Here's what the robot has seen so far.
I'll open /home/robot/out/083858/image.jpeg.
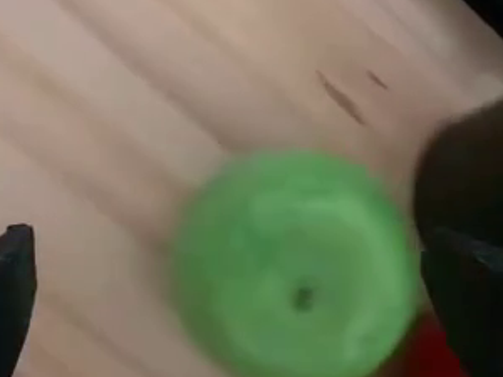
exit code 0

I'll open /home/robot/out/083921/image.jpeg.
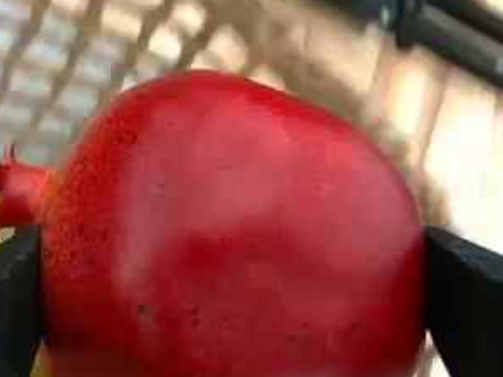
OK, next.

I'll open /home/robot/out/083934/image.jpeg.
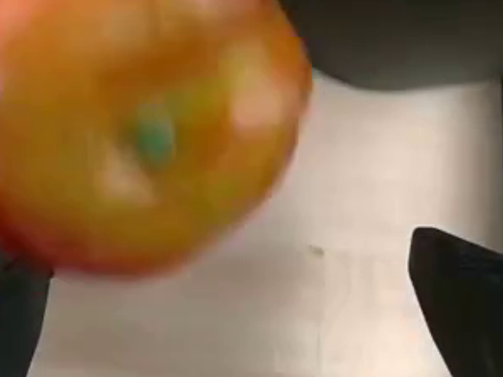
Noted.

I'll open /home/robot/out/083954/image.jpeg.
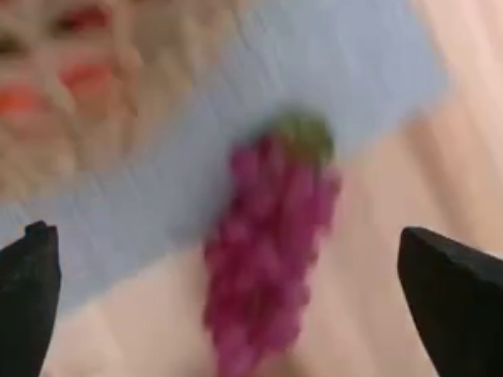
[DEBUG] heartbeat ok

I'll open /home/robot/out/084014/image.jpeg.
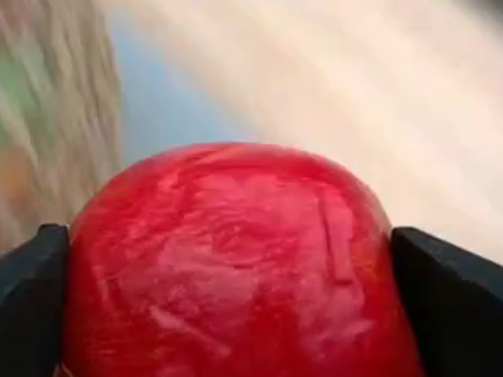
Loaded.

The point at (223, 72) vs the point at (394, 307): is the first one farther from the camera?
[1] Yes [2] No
[1]
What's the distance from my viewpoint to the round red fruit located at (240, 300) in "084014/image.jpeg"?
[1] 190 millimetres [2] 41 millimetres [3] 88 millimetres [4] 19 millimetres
[3]
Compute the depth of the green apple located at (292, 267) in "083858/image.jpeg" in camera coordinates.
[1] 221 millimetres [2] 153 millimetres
[2]
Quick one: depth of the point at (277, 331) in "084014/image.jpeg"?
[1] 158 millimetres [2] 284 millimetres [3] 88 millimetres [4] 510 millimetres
[3]
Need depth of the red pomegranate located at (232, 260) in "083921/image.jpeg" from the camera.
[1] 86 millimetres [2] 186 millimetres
[1]
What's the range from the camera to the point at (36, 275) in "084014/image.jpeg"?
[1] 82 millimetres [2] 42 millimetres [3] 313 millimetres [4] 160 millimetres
[1]
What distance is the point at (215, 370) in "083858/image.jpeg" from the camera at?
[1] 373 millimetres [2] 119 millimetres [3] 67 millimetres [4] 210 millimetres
[4]
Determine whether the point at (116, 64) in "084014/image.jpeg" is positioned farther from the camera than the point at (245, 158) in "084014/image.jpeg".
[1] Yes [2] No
[1]
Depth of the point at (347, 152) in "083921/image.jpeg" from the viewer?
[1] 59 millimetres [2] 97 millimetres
[2]
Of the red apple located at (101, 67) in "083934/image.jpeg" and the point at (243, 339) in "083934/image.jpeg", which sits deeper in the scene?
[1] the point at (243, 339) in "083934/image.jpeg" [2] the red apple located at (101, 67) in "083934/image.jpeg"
[1]
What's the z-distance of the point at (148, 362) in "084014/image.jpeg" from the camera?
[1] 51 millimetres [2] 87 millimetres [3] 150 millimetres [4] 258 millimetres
[2]
